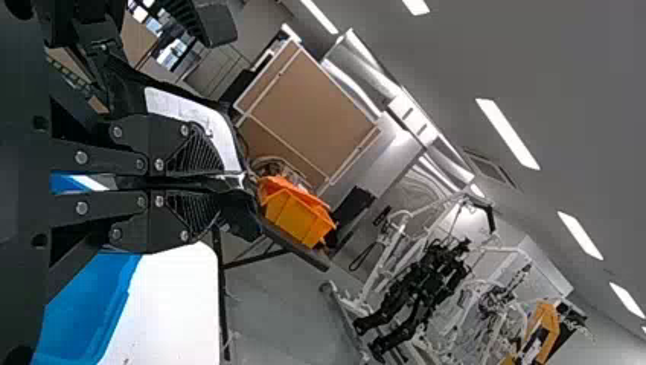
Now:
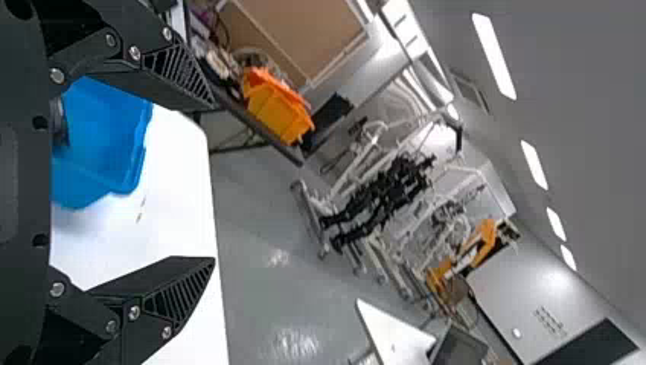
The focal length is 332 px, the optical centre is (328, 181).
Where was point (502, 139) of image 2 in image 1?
[536, 212]
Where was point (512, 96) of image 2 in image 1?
[535, 166]
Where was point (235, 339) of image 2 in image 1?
out of view
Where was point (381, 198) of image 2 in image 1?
[419, 292]
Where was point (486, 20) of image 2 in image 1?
[490, 103]
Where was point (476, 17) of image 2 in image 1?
[479, 101]
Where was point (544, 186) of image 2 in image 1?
[598, 257]
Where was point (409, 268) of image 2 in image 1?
out of view
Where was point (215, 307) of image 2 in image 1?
out of view
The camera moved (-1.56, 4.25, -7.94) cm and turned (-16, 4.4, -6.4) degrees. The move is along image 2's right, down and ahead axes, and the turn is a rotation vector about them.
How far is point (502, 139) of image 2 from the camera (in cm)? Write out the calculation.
Match in image 1: (536, 212)
Lens distortion: small
With the camera's turn undone = (536, 212) rotated by (16, -4.4, 6.4) degrees = (503, 140)
Disparity in x = 503 - 502 = 1 px, too small to triangulate
Depth: about 560.6 cm
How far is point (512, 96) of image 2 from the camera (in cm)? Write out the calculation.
Match in image 1: (535, 166)
Lens distortion: small
With the camera's turn undone = (535, 166) rotated by (16, -4.4, 6.4) degrees = (514, 95)
Disparity in x = 514 - 512 = 2 px, too small to triangulate
Depth: about 410.2 cm
